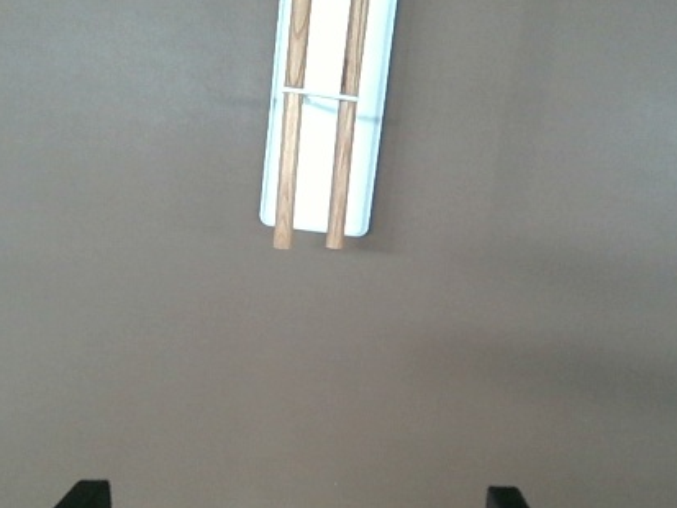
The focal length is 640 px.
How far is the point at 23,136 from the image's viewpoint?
0.628m

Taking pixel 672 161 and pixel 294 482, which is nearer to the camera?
pixel 672 161

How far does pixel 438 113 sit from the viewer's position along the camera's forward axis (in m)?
0.597

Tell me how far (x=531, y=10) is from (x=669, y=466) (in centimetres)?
46.5

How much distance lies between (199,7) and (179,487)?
1.601 feet

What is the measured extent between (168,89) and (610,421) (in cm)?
54.4

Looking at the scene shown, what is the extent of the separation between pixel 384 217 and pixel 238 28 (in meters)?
0.222

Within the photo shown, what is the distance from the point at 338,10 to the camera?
58.8cm

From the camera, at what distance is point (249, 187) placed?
0.621m

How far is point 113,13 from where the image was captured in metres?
0.606

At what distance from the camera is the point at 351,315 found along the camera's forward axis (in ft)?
2.071

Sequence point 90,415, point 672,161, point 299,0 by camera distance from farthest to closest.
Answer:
point 90,415 > point 672,161 > point 299,0

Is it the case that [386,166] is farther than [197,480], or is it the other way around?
[197,480]

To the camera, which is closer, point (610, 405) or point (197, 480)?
point (610, 405)

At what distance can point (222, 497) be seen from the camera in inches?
26.39

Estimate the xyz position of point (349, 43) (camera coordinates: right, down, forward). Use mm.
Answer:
(9, -162, 497)

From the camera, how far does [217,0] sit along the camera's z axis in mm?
598

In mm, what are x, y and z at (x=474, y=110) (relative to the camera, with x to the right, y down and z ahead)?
(126, -132, 594)

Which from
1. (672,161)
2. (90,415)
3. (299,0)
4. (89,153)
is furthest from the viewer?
(90,415)

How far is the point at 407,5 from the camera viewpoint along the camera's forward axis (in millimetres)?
586

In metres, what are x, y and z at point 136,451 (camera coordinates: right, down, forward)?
(-0.216, 0.212, 0.669)

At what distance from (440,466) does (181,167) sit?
15.70 inches

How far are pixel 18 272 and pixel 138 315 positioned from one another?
0.131m
